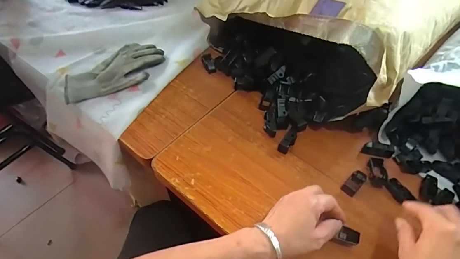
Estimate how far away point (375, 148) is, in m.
0.50
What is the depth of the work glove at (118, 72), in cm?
61.0
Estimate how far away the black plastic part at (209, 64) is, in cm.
64.7
